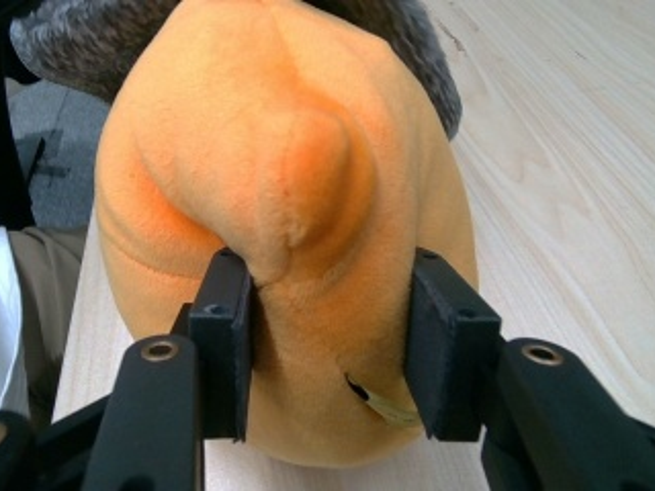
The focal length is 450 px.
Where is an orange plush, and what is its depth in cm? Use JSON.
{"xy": [277, 154], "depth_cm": 7.6}
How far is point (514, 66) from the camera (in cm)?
32.2
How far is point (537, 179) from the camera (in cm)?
24.6
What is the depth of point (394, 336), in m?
0.089
